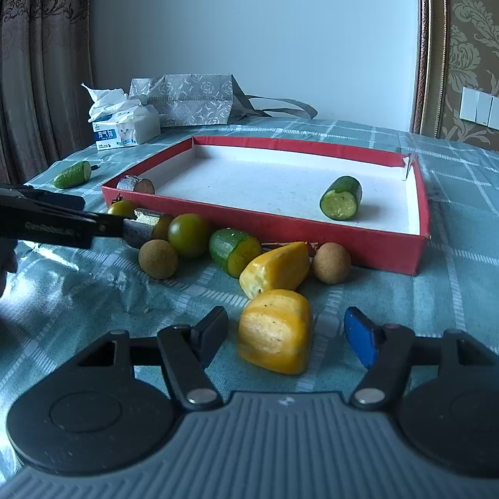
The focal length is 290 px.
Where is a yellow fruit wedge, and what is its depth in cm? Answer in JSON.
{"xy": [275, 332], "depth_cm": 13.4}
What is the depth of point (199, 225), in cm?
20.7
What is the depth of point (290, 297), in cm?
14.8
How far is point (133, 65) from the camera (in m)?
0.84
